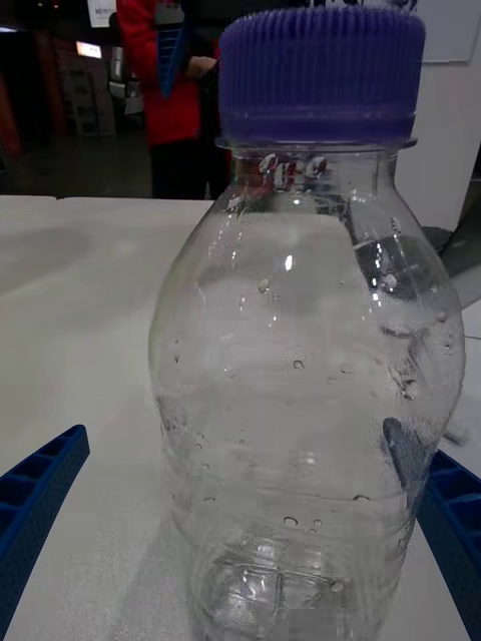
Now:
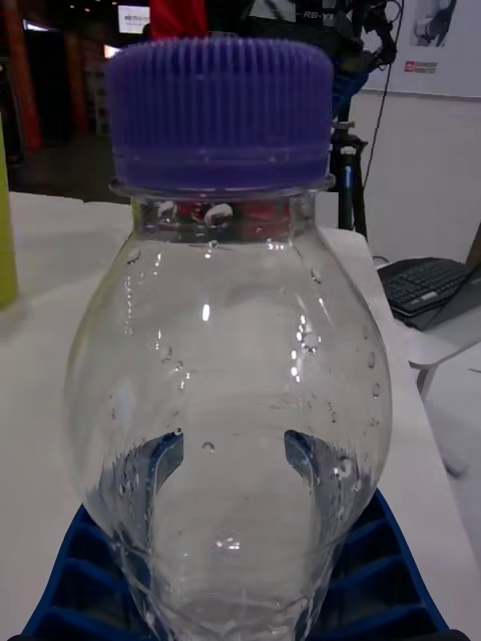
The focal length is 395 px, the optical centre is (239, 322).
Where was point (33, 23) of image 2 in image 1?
[2, 25]
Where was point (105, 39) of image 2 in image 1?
[77, 35]
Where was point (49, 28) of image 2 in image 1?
[18, 29]
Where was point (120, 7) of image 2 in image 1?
[90, 0]
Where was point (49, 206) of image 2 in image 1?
[21, 206]
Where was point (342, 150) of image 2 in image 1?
hidden
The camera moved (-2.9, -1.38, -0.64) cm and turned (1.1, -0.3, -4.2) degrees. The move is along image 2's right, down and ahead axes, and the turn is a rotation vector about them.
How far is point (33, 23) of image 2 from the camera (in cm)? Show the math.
Same point in image 1: (2, 25)
Lens distortion: small
Corrected for the turn = (2, 25) rotated by (-1.1, 0.3, 4.2) degrees = (30, 21)
Disparity in x = 30 − 33 = -3 px, too small to triangulate
Depth ≈ 406.6 cm
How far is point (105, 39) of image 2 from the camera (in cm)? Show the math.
Same point in image 1: (77, 35)
Lens distortion: small
Corrected for the turn = (77, 35) rotated by (-1.1, 0.3, 4.2) degrees = (102, 36)
Disparity in x = 102 − 105 = -3 px, too small to triangulate
Depth ≈ 425.7 cm
